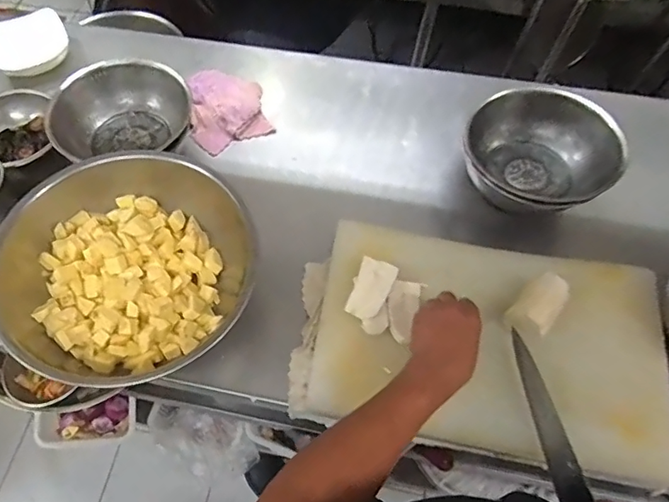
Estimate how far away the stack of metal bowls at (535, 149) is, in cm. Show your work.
Endpoints: (463, 149), (627, 149)
True span ≈ 26.0 cm
Apparent span = 627 − 463 = 164 px
Focal length ≈ 500 px
Depth = focal length × true span ÷ apparent span = 500 × 26.0 ÷ 164 = 79.3 cm
